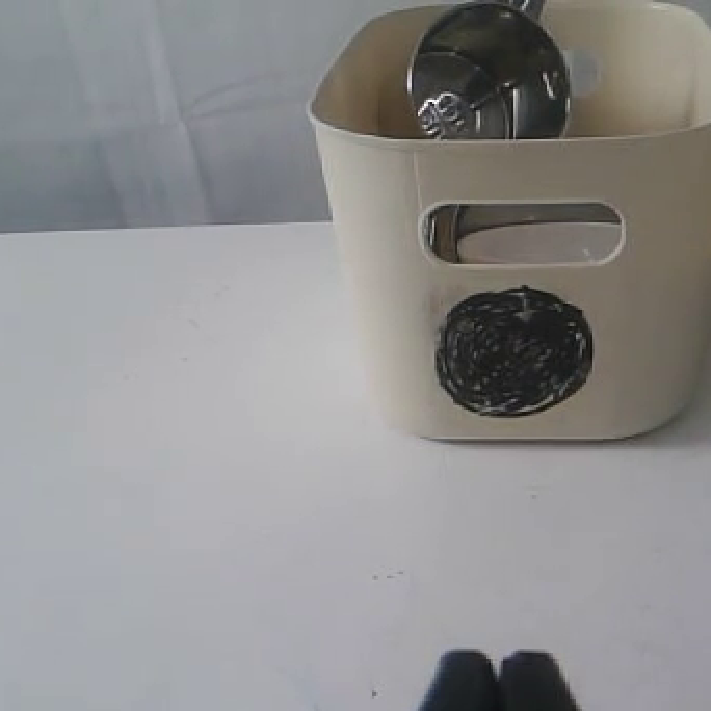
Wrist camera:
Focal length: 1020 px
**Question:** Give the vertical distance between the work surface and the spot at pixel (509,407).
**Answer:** About 0.025 m

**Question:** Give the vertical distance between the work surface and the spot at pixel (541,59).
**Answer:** About 0.142 m

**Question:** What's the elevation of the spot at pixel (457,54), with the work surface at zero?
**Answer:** About 0.148 m

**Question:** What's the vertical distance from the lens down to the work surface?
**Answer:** About 0.263 m

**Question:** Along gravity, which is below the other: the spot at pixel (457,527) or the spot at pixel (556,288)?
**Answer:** The spot at pixel (457,527)

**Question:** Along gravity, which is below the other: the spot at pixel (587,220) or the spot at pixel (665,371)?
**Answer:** The spot at pixel (665,371)

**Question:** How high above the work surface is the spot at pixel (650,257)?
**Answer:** About 0.095 m

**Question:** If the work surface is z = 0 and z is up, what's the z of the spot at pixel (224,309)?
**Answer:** About 0.000 m

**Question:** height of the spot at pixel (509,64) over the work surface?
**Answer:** About 0.142 m

